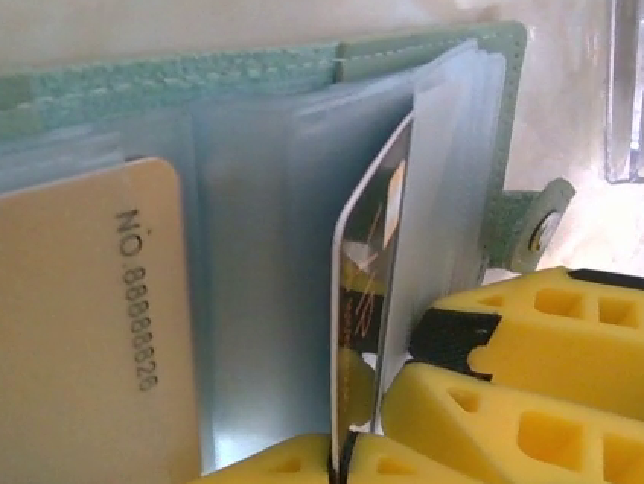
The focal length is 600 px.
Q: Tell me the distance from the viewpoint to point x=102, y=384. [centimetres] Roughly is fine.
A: around 7 cm
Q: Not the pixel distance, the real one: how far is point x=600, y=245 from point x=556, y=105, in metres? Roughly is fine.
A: around 0.11 m
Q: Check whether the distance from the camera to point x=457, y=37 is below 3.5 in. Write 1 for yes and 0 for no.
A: 0
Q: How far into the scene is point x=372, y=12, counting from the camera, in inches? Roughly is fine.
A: around 4 in
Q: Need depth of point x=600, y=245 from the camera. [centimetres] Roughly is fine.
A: around 24 cm
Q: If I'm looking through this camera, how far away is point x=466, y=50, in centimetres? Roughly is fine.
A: around 11 cm
